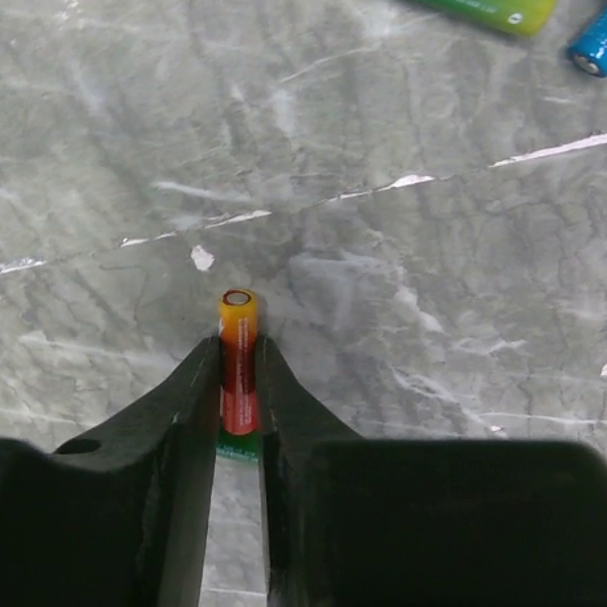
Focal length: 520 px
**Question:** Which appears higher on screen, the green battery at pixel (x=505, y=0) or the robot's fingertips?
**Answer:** The green battery at pixel (x=505, y=0).

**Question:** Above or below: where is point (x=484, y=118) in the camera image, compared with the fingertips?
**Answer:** Above.

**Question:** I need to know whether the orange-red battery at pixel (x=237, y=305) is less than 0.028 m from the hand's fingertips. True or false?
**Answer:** True.

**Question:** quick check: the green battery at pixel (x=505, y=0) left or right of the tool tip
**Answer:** right

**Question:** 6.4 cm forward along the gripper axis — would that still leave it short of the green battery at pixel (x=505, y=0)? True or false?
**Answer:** False.

